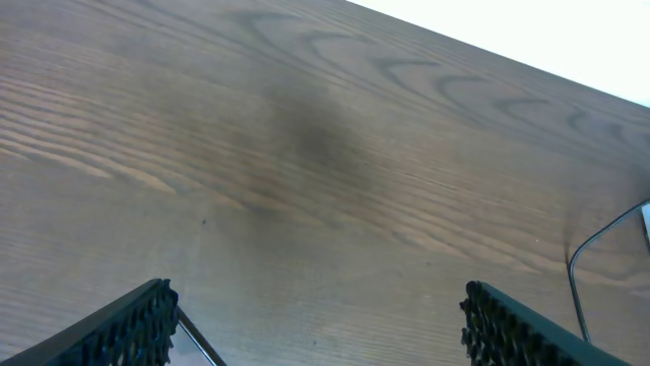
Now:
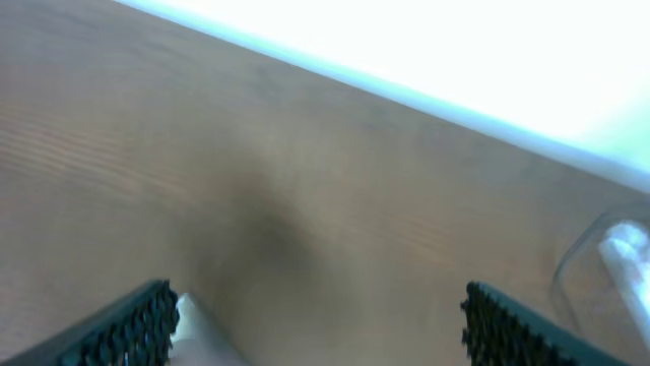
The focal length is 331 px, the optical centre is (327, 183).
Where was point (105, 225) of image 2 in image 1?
[75, 212]
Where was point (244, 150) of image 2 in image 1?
[226, 115]
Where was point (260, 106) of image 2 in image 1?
[246, 54]
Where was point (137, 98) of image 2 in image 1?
[102, 54]
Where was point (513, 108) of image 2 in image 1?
[564, 42]
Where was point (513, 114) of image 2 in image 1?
[563, 49]
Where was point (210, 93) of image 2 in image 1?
[187, 40]
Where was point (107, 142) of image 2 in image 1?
[70, 114]
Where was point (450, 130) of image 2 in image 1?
[479, 72]
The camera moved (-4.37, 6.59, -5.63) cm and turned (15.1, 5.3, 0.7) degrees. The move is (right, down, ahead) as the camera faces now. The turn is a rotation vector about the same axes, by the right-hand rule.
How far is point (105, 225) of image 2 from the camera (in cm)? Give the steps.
Match in image 1: (75, 212)
Lens distortion: small
Corrected for the turn = (75, 212) rotated by (-15.1, -5.3, -0.7) degrees = (4, 315)
Shift in x = 4 - 105 = -101 px
Pixels from centre = 4 - 327 = -323 px
Depth = (focal length · move right - pixels from centre · move ahead) / shift = (331 · (-4.37) - (-323) · (-5.63)) / (-101) = (-1446.47 - 1818.49) / (-101) = -3264.96 / (-101) = 32.3 cm
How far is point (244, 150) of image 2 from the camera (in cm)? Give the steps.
Match in image 1: (226, 115)
Lens distortion: small
Corrected for the turn = (226, 115) rotated by (-15.1, -5.3, -0.7) degrees = (193, 204)
Shift in y = 204 - 150 = 54 px
Pixels from centre = 204 - 183 = 21 px
Depth = (focal length · move down - pixels from centre · move ahead) / shift = (331 · 6.59 - 21 · (-5.63)) / 54 = (2181.29 - (-118.23)) / 54 = 2299.52 / 54 = 42.6 cm
